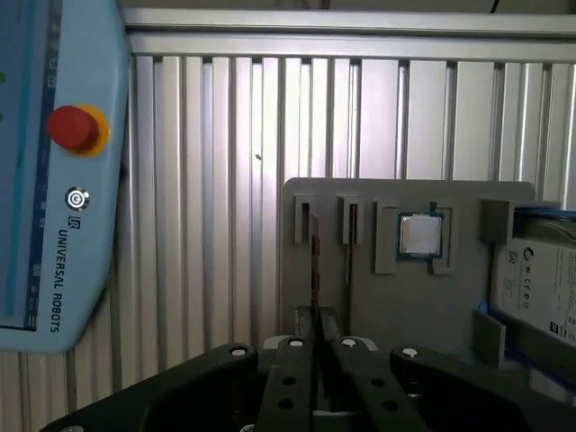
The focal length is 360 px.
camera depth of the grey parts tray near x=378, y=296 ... 0.293 metres
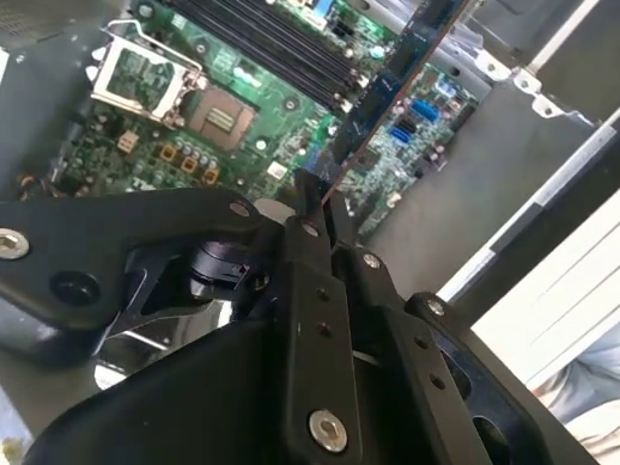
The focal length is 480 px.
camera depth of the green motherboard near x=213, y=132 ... 0.357 metres
